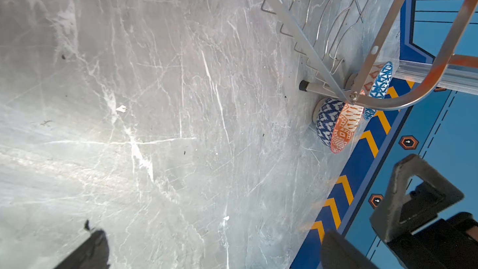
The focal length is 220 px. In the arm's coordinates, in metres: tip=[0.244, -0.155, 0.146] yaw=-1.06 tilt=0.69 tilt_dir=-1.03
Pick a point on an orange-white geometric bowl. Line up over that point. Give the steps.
Orange-white geometric bowl: at (347, 129)
Where the gripper would land: (111, 124)
Error right in the picture ≈ 0.414 m
Error up in the picture ≈ -0.124 m
Picture right, in the arm's axes = (cos(yaw), sin(yaw)) = (cos(-1.06), sin(-1.06)) = (0.489, -0.872)
Picture up, in the arm's axes = (-sin(yaw), cos(yaw)) = (0.872, 0.489)
Move = error right × picture right + error up × picture up = 0.414 × (0.489, -0.872) + (-0.124) × (0.872, 0.489) = (0.094, -0.422) m
New position = tip + move = (0.244, -0.155) + (0.094, -0.422) = (0.338, -0.577) m
Length of the move = √(0.094² + (-0.422)²) = 0.432 m
Lined up already (within 0.02 m)? 0.432 ≥ 0.02, so no
